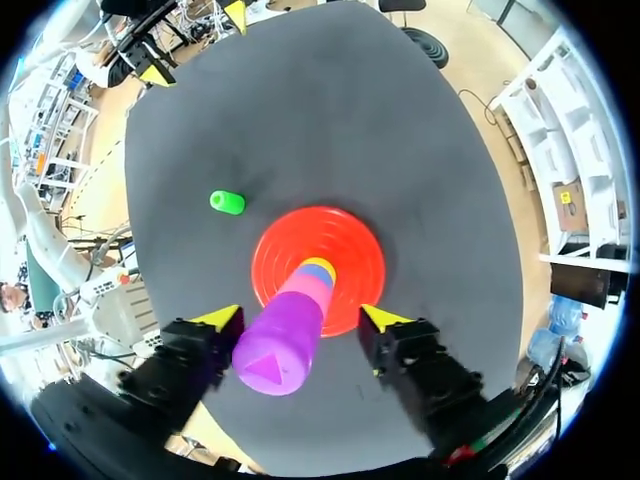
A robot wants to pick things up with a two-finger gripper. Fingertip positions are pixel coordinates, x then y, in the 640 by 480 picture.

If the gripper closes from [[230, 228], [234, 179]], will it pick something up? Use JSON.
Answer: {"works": true}

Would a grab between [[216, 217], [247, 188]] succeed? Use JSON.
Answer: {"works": true}

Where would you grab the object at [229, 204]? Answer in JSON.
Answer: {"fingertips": [[226, 220], [235, 186]]}

